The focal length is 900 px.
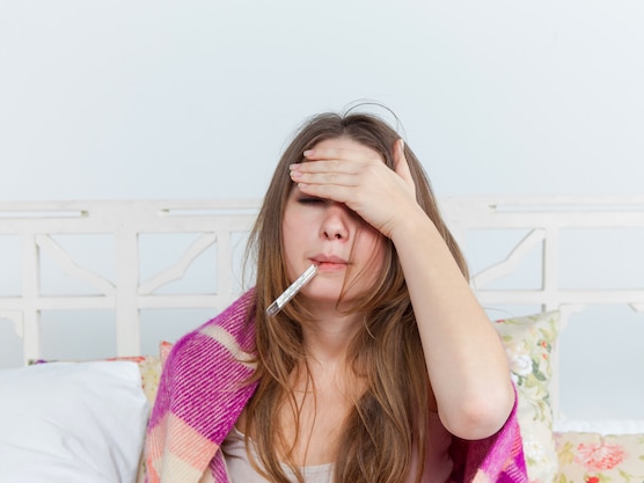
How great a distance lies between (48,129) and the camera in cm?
259

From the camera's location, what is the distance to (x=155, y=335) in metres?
2.60

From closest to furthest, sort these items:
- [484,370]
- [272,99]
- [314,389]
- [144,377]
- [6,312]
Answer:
[484,370] → [314,389] → [144,377] → [6,312] → [272,99]

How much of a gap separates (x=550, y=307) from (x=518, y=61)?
2.85ft

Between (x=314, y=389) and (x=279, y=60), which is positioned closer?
(x=314, y=389)

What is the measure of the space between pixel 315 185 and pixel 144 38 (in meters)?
1.60

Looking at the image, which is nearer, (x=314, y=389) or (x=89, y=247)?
(x=314, y=389)

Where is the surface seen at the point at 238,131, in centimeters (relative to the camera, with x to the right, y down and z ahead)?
(-24, -31, 252)

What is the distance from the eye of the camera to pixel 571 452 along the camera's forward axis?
151 centimetres

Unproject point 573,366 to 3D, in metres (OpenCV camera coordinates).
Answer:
(0.80, 0.40, 2.83)

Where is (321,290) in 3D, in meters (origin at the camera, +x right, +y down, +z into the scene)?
(0.00, 0.06, 1.14)

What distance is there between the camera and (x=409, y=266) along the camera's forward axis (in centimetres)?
108

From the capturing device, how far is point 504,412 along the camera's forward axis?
1.06m

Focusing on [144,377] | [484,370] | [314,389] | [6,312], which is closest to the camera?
[484,370]

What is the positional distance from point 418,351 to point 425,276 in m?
0.19

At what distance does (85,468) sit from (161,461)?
0.19 metres

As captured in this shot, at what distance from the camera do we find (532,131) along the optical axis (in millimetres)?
2582

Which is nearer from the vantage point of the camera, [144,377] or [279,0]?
[144,377]

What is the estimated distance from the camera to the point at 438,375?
1055 millimetres

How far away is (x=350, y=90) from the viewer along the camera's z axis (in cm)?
249

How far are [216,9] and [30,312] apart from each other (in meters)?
1.04

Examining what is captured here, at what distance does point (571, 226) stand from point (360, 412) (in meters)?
0.97

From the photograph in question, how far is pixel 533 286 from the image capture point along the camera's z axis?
2.70 metres
